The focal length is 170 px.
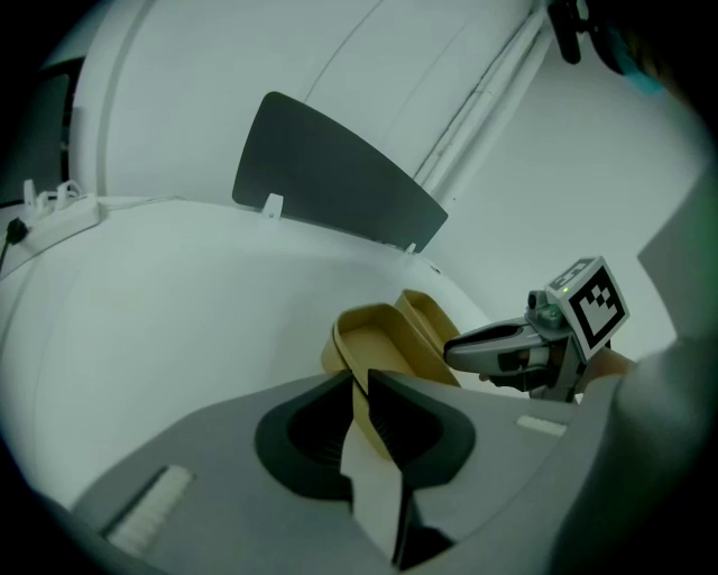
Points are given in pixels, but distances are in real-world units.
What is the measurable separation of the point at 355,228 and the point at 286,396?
0.508 metres

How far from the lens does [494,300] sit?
71.9 cm

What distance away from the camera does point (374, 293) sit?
347 mm

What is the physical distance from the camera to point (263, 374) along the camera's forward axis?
0.137 metres

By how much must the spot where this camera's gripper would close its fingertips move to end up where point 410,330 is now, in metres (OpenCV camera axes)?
(0.056, 0.001, 0.091)

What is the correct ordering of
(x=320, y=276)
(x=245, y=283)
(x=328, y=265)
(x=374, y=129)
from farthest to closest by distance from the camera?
1. (x=374, y=129)
2. (x=328, y=265)
3. (x=320, y=276)
4. (x=245, y=283)

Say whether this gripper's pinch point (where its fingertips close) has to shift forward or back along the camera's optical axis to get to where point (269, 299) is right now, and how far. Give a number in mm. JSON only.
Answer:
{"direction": "forward", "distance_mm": 94}

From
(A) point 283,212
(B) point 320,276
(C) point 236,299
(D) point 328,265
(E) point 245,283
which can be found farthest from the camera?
(A) point 283,212

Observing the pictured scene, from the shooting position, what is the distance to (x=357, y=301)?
29.8 cm

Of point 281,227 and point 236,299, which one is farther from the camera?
point 281,227

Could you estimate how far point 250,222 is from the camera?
302 millimetres

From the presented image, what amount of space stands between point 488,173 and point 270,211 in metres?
1.011

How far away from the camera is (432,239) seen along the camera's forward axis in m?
0.910

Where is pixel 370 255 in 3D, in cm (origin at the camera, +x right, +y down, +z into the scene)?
(3.8, -9.2, 49.4)

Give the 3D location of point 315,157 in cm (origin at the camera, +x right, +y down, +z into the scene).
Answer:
(-9.1, -27.9, 30.9)

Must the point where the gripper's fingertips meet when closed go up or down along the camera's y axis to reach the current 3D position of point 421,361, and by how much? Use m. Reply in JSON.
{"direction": "down", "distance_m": 0.038}

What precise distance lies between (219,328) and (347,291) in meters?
0.205

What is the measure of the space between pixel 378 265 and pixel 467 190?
0.737 metres

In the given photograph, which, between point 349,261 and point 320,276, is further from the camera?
point 349,261

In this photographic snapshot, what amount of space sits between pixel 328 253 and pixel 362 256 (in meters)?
0.119

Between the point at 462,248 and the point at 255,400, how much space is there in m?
0.991

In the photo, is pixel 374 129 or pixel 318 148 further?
pixel 374 129

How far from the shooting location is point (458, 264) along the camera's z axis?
32.77 inches

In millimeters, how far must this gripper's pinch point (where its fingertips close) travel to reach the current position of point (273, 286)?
176

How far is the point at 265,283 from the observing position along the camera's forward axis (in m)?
0.218

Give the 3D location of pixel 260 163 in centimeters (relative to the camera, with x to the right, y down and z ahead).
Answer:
(-19.2, -24.4, 26.4)

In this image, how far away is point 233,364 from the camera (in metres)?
0.128
